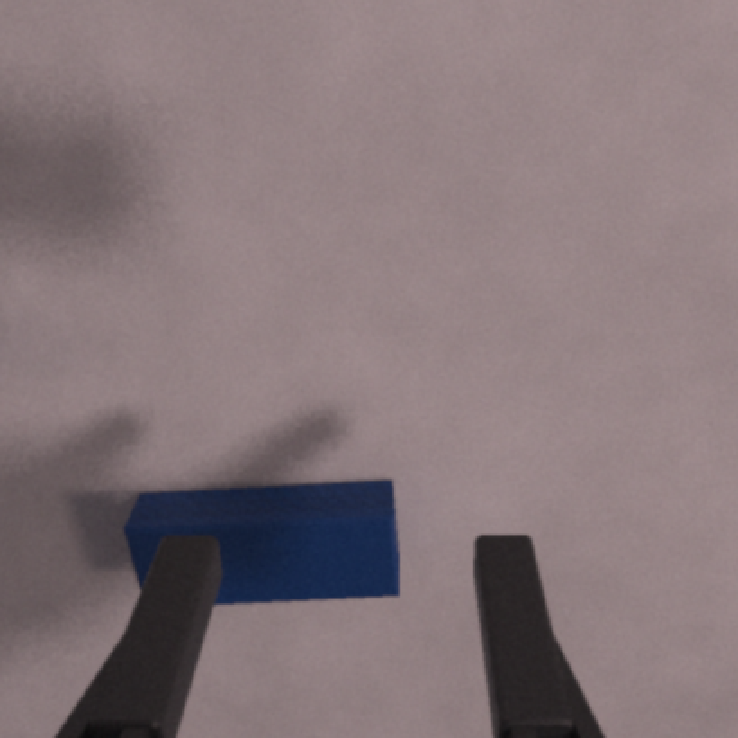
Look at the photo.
So how far away from us is the block seen at [281, 539] in this picture? Give it in mm. Return JSON. Answer: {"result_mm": 238}
What's the depth of the surface at [261, 27] in this frame? Give it in mm. Return JSON. Answer: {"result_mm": 187}
Which sits closer to the camera, the surface at [222, 519] or the surface at [0, 107], in this frame? Return JSON. Answer: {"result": "surface at [0, 107]"}
What's the distance from my viewpoint to the surface at [663, 351]? Give it in mm. Return JSON. Answer: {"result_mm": 225}
